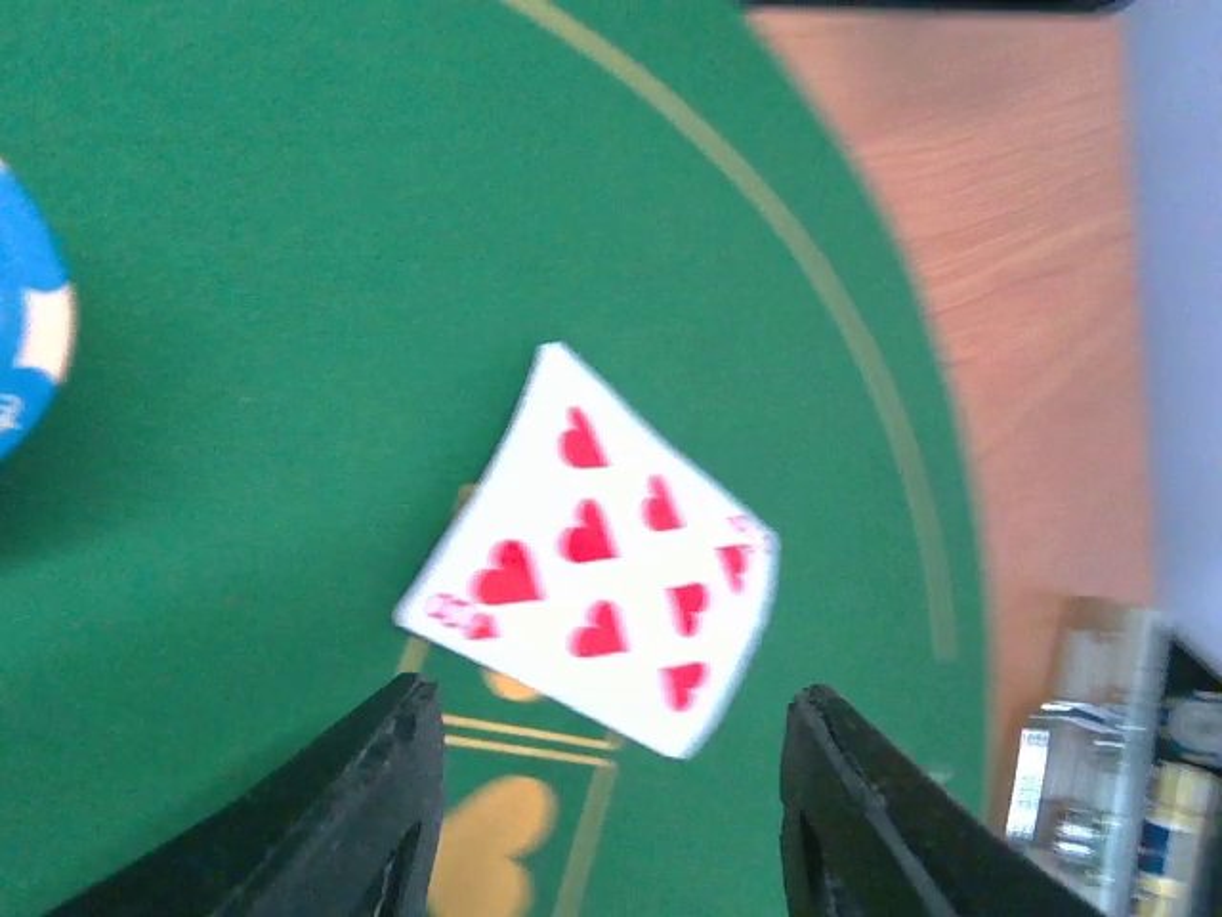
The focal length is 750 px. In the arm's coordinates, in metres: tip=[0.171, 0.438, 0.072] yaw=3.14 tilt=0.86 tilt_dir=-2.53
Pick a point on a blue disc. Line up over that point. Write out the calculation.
Blue disc: at (35, 291)
Going straight down, the gripper lands at: (428, 634)
Gap right in the picture ≈ -0.057 m
Gap up in the picture ≈ 0.049 m
Picture right, in the arm's axes = (cos(yaw), sin(yaw)) = (cos(3.14), sin(3.14)) = (-1.000, 0.002)
Picture up, in the arm's axes = (-sin(yaw), cos(yaw)) = (-0.002, -1.000)
Move = gap right · picture right + gap up · picture up = -0.057 · (-1.000, 0.002) + 0.049 · (-0.002, -1.000) = (0.057, -0.049) m
Goal = tip + move = (0.171, 0.438) + (0.057, -0.049) = (0.228, 0.389) m
Length of the move = √(0.057² + (-0.049)²) = 0.075 m
Lined up before moving (within 0.02 m)? 0.075 ≥ 0.02, so no
